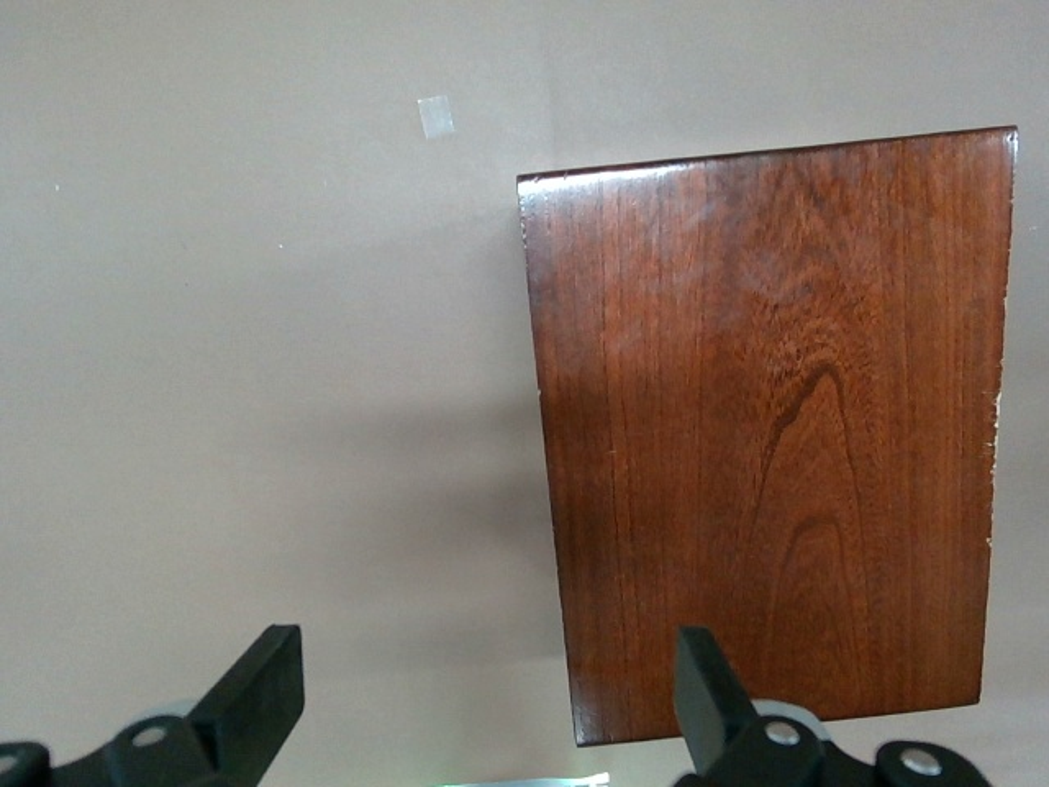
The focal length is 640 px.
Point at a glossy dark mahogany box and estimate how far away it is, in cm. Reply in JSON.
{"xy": [771, 427], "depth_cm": 35.3}
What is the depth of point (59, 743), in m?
0.627
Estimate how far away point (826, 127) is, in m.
0.515
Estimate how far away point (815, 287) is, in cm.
33.6
